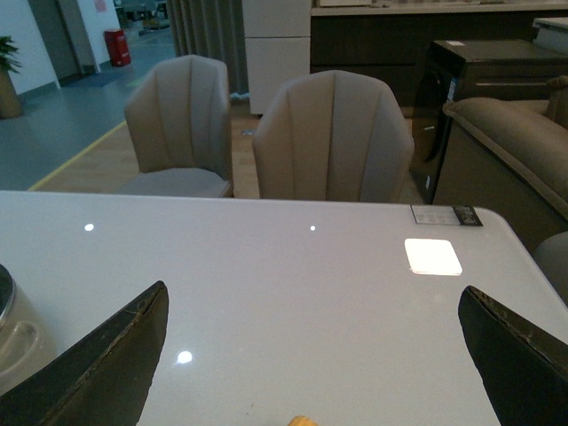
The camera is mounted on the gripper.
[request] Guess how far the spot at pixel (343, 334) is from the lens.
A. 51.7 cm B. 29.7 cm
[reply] A. 51.7 cm
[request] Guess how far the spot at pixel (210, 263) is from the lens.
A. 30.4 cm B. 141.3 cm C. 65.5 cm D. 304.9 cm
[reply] C. 65.5 cm
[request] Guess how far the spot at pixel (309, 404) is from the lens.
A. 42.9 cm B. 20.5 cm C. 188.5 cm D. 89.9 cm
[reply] A. 42.9 cm
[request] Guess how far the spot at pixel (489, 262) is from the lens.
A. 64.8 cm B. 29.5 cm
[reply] A. 64.8 cm
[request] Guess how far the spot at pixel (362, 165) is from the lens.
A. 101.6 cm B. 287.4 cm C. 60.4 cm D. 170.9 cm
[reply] A. 101.6 cm
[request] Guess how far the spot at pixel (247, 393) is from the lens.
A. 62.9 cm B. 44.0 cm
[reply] B. 44.0 cm
